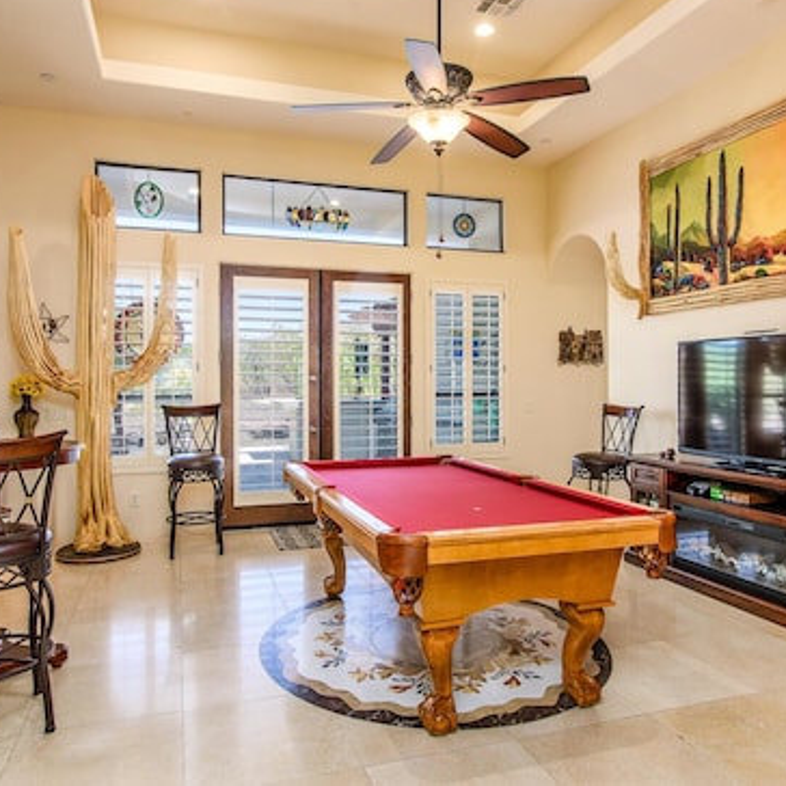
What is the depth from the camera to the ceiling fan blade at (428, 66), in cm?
365.4
